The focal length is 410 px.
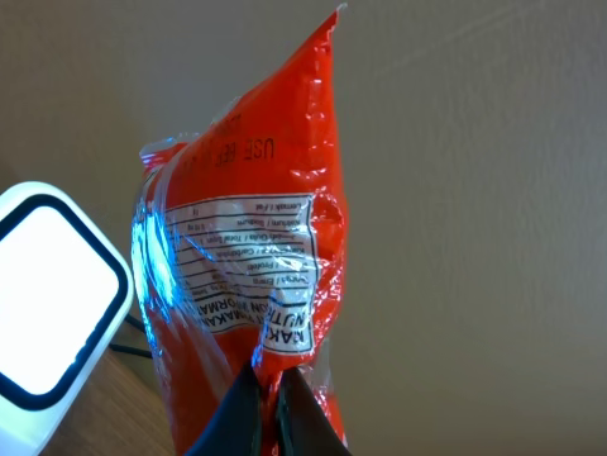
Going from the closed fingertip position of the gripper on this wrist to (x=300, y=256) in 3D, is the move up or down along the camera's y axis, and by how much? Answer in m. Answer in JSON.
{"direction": "up", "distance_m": 0.029}

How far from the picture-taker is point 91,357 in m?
0.195

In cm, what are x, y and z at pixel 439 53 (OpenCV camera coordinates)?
(7.5, -9.6, 23.3)

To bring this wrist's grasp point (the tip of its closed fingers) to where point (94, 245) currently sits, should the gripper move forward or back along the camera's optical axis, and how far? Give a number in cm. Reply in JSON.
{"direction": "forward", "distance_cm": 11.8}

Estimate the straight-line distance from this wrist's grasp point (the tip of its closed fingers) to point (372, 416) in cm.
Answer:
36.0

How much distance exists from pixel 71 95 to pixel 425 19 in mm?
199

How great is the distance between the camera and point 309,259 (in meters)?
0.087

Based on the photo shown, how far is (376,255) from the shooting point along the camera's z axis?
0.304 meters

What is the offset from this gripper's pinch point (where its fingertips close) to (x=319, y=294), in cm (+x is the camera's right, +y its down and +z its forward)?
(1.1, -2.0, -0.6)

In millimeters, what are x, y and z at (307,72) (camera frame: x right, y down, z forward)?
(1, -32, 86)

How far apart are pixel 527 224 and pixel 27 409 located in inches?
12.40

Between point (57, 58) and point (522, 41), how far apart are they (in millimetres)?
254

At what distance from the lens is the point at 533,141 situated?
0.266m

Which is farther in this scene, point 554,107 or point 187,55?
point 554,107

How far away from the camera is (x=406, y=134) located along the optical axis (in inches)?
10.10

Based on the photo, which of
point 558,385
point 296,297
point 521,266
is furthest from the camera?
point 558,385

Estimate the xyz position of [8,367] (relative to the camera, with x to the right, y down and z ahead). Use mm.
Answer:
(-122, 58, 159)

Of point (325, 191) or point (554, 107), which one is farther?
point (554, 107)

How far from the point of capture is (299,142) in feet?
0.283

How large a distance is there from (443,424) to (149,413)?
291mm

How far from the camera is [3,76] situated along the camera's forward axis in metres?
0.212

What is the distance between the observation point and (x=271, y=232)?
0.087 metres

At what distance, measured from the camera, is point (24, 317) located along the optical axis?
170 mm

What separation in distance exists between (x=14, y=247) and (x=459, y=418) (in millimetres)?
423

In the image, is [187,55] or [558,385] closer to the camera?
[187,55]

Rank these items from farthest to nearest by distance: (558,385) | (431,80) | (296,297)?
(558,385) → (431,80) → (296,297)

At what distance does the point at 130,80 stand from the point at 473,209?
0.233 m
